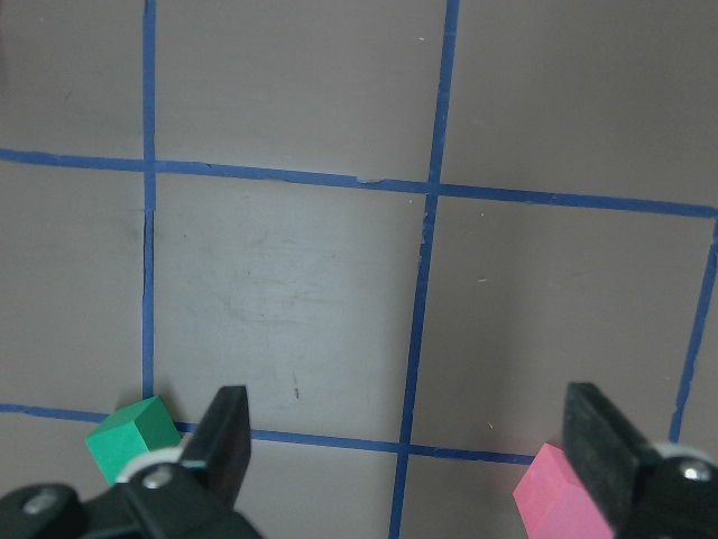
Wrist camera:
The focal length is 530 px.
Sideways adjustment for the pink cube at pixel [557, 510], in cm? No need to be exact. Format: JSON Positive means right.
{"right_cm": 13}
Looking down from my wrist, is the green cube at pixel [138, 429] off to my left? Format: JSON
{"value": true}
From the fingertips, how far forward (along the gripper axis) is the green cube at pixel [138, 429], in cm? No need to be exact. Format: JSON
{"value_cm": 24}
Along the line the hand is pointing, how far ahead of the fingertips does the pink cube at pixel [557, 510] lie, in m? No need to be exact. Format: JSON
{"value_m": 0.21}
